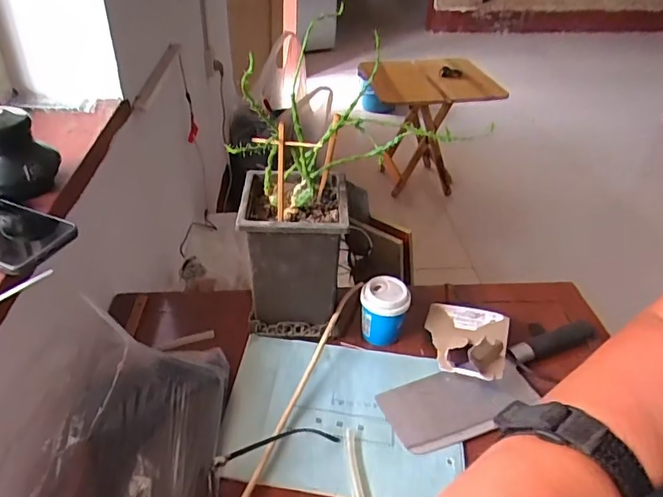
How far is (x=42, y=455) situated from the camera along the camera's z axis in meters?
0.420

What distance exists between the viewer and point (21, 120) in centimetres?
49.2

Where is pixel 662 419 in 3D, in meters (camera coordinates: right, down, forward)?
(0.157, 0.082, 0.255)

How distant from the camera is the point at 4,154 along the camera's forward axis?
490mm

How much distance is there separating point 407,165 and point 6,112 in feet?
5.344

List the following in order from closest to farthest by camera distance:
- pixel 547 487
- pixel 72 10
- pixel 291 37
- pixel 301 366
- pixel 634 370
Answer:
pixel 547 487 → pixel 634 370 → pixel 301 366 → pixel 72 10 → pixel 291 37

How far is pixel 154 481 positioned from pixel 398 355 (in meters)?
0.313

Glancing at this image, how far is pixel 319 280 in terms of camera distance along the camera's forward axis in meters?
0.604

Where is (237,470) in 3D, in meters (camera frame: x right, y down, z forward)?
(-0.094, 0.224, 0.505)

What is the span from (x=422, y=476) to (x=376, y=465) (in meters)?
0.046

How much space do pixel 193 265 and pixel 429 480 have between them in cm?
69.3

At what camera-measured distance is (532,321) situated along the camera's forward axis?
688 mm

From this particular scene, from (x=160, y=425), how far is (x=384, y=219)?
1.733 meters

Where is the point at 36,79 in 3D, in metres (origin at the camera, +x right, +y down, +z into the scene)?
(-0.583, -0.335, 0.963)

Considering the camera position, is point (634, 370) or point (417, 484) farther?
point (417, 484)

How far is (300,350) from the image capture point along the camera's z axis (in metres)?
0.643

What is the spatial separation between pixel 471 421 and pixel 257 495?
0.793 ft

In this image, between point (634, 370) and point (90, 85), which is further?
point (90, 85)

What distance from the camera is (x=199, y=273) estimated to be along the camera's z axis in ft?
3.435

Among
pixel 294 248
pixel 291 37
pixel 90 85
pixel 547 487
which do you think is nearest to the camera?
pixel 547 487

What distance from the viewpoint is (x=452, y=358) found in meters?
0.634

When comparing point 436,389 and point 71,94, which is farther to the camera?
point 71,94

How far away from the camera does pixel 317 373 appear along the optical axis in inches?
24.07
